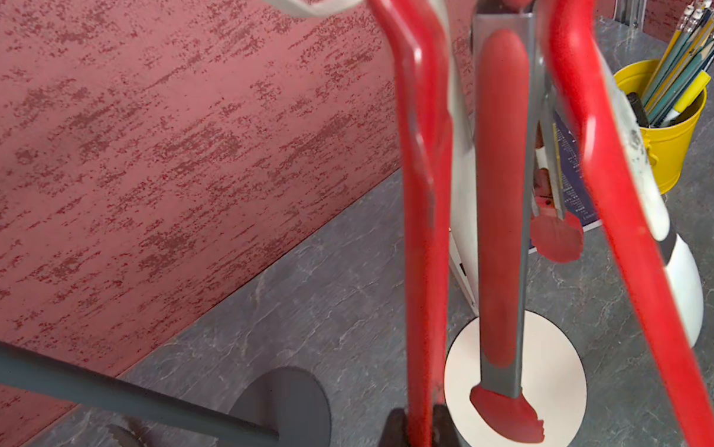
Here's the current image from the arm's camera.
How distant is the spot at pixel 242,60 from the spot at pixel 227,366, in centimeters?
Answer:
About 35.5 centimeters
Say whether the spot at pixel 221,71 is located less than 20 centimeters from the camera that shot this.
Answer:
No
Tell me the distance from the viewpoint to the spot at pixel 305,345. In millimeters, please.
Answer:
About 518 millimeters
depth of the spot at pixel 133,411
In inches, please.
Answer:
About 13.1 inches
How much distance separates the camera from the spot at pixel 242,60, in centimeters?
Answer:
About 42.4 centimeters
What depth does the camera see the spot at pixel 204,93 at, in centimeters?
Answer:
About 43.1 centimeters
